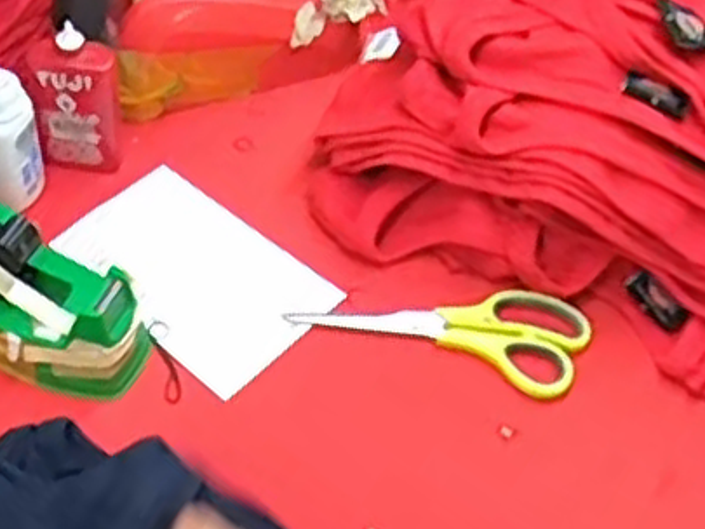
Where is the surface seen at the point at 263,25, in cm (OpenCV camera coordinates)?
(-6.3, -17.1, 77.1)

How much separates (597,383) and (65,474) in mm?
323

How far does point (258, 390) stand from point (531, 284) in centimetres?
19.0

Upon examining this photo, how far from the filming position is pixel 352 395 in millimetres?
657

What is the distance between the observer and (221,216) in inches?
29.35

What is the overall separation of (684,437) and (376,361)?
18.6 cm

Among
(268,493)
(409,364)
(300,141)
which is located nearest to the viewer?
(268,493)

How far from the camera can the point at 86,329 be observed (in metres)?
0.605

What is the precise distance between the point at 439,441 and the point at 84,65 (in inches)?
12.56

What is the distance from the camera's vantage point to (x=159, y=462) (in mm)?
574

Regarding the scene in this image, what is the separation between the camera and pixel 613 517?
638 mm

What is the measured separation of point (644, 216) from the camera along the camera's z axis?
677mm

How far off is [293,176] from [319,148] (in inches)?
1.07

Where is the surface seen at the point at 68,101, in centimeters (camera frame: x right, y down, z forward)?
(-18.5, -10.7, 69.7)

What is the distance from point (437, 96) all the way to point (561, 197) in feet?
0.321

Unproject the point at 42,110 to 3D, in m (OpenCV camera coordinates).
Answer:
(-0.203, -0.101, 0.699)

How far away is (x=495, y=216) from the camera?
2.282ft

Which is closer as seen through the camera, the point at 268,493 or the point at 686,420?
the point at 268,493

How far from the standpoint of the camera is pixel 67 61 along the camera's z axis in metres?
0.673

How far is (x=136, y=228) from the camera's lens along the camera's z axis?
73.4 centimetres

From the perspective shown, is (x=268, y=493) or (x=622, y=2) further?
(x=622, y=2)

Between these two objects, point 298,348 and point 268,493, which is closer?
point 268,493

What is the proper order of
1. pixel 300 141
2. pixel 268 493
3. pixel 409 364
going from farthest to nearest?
pixel 300 141
pixel 409 364
pixel 268 493
